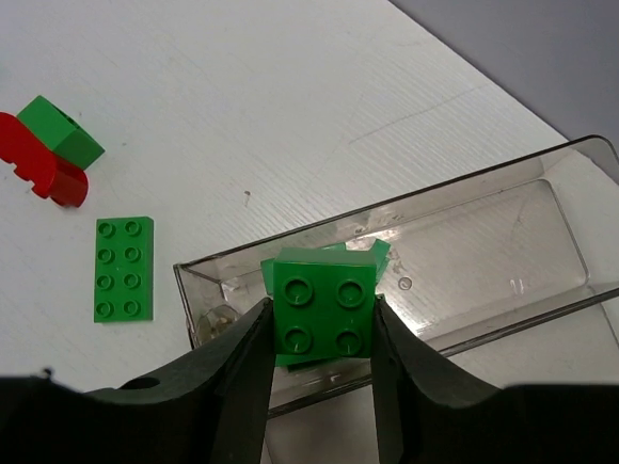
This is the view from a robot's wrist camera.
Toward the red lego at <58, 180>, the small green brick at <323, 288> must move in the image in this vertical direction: up.
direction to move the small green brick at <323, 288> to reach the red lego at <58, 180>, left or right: left
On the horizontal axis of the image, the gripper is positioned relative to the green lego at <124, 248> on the right.
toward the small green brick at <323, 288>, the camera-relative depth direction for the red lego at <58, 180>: closer
